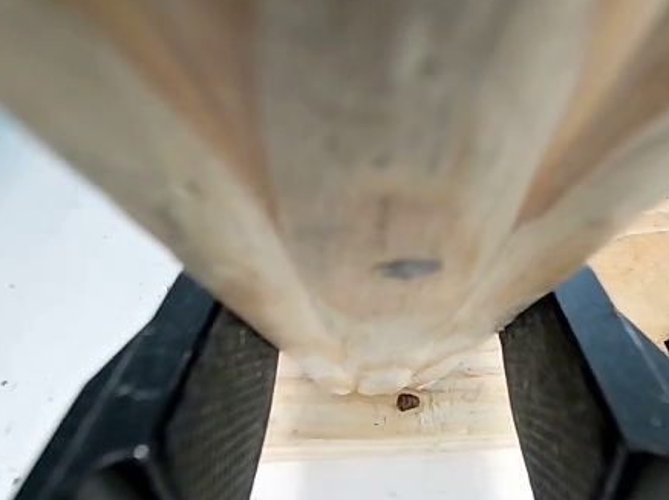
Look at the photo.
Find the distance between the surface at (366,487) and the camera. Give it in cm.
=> 15 centimeters, roughly.
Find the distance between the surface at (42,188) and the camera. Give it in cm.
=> 22 centimeters, roughly.
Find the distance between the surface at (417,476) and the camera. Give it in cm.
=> 15 centimeters, roughly.
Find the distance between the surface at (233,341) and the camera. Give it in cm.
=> 7 centimeters, roughly.
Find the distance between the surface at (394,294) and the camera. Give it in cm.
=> 6 centimeters, roughly.
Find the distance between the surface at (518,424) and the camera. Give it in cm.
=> 8 centimeters, roughly.
